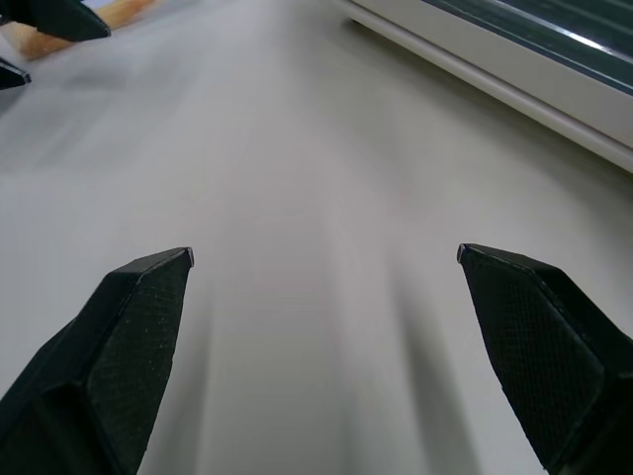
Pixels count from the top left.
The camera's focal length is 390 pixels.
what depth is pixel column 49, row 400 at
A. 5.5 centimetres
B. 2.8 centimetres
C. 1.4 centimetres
A. 5.5 centimetres
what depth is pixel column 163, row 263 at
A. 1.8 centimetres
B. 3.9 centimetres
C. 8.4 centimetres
C. 8.4 centimetres
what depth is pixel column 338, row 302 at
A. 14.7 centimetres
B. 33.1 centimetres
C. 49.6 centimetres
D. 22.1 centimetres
A. 14.7 centimetres
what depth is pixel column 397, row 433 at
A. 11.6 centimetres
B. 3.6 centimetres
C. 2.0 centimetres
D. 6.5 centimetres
A. 11.6 centimetres
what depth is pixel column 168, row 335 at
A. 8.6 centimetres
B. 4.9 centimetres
A. 8.6 centimetres
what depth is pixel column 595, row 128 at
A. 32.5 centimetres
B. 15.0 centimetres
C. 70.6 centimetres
B. 15.0 centimetres
